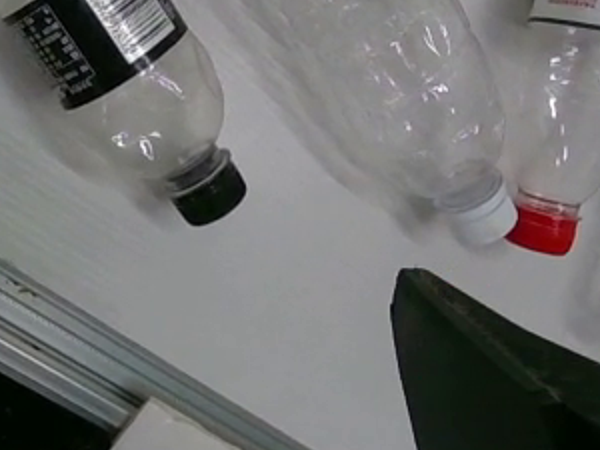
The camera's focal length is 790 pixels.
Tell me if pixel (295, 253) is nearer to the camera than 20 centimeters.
No.
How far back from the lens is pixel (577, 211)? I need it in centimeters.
About 38.8 centimeters.
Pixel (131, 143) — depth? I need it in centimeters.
About 29.4 centimeters.
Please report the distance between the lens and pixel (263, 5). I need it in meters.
About 0.338 meters.
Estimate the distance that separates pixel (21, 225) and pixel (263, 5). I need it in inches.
About 5.6 inches.
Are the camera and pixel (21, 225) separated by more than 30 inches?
No.
